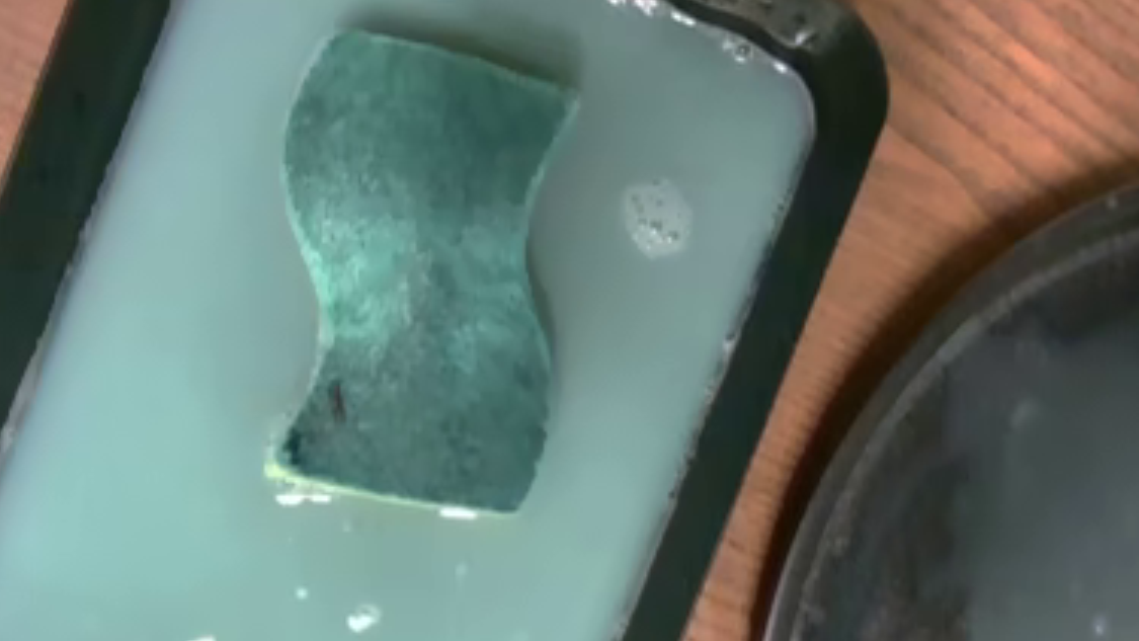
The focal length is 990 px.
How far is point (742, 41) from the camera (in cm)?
28.1
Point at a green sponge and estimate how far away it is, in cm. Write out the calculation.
Location: (426, 274)
Endpoints: (402, 496), (431, 47)
Apparent size = sqrt((431 - 402)^2 + (496 - 47)^2) = 450 px
Real size: about 11.3 cm
Depth = focal length * real size / apparent size = 990 * 11.3 / 450 = 24.9 cm
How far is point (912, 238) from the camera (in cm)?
30.9
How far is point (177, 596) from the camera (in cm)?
26.5
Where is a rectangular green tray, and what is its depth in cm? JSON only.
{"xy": [101, 511], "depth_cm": 25.8}
